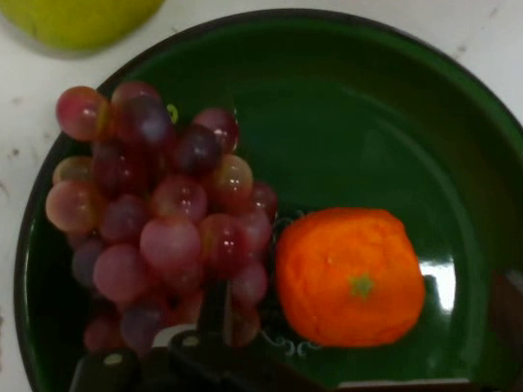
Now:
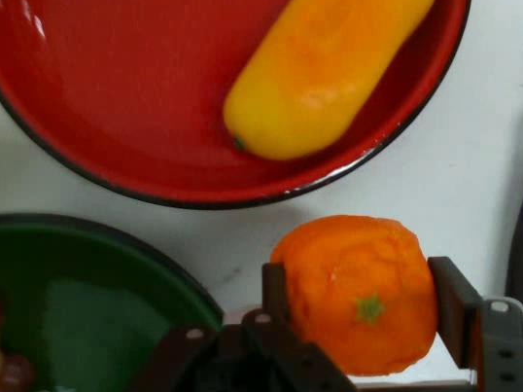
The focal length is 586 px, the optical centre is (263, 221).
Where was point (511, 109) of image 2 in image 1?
out of view
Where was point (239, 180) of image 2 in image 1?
out of view
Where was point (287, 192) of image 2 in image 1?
out of view
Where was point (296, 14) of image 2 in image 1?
out of view
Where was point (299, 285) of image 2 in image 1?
moved
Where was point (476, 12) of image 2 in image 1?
out of view
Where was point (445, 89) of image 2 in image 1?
out of view
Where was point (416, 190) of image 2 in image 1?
out of view
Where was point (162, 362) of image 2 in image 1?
on the gripper
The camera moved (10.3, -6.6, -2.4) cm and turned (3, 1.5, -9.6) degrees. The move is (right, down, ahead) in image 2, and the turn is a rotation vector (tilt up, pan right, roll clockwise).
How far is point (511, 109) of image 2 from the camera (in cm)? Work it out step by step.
In image 1: out of view, so can't triangulate
Estimated depth ≈ 30.1 cm
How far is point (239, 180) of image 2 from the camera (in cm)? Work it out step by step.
In image 1: out of view, so can't triangulate
Estimated depth ≈ 28.0 cm
